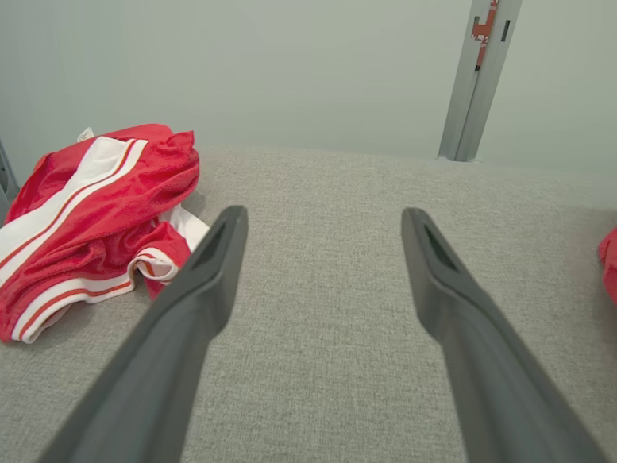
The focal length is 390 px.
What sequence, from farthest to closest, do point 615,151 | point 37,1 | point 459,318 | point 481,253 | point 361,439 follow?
1. point 615,151
2. point 37,1
3. point 481,253
4. point 361,439
5. point 459,318

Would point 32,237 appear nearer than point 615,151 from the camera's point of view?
Yes

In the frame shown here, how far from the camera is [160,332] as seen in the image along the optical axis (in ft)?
0.231

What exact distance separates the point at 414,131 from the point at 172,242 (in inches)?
23.79

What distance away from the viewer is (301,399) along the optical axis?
0.704 feet

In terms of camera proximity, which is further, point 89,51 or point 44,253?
point 89,51

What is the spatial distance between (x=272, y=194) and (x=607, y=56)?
2.182 feet

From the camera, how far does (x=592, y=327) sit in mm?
251

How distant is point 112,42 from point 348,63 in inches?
17.43

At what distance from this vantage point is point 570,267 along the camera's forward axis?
297mm

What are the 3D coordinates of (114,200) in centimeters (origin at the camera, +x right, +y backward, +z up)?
(-13.5, -27.0, 2.2)

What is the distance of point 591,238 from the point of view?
32.7 centimetres

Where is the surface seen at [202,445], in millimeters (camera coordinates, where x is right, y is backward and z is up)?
(-51, -197, -104)

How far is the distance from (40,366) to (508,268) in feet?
1.036

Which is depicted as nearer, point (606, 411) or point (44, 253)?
point (606, 411)

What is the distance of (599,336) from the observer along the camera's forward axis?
0.246m

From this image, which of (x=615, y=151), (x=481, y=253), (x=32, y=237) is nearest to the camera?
(x=32, y=237)

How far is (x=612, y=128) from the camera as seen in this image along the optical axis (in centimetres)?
69.9

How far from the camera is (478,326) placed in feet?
0.229

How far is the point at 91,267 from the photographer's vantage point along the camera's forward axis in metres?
0.255

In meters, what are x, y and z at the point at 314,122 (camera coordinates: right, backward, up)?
(0.012, -0.751, 0.215)

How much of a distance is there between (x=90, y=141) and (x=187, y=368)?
1.292 ft

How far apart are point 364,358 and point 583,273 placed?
0.190 meters
